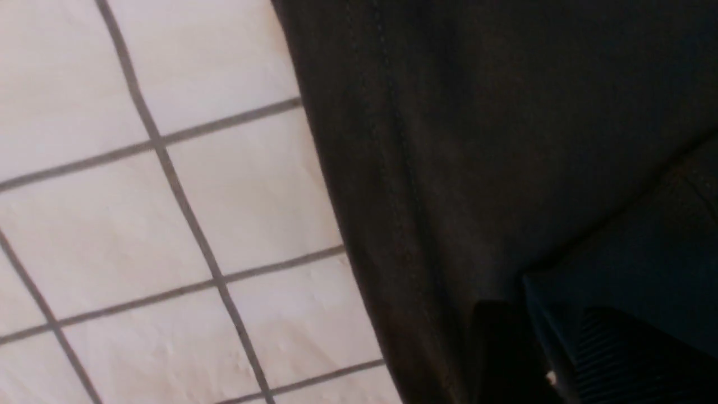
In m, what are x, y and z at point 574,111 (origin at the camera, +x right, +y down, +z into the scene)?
(0.054, -0.024, 0.128)

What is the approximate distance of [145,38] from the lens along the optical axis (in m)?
0.118

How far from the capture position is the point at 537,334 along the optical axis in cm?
14.1

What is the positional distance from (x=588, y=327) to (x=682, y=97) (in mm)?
64

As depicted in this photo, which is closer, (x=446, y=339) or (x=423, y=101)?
(x=423, y=101)

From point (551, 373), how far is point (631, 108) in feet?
0.244

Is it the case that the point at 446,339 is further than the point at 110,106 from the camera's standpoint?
Yes

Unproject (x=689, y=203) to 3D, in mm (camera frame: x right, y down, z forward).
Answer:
(85, -1, 133)

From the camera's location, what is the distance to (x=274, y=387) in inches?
6.02

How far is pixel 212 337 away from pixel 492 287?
8.0cm

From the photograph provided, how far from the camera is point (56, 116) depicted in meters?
0.122

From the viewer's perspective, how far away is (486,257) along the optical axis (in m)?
0.138

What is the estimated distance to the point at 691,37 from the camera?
12.4cm

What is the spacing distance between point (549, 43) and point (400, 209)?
0.178 feet

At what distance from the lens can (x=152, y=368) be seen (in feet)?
0.486

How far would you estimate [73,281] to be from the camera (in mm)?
137

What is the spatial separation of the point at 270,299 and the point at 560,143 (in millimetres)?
88

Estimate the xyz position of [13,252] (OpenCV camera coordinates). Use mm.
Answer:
(-91, 12, 134)

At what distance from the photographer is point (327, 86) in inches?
4.84

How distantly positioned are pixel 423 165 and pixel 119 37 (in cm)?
7.8
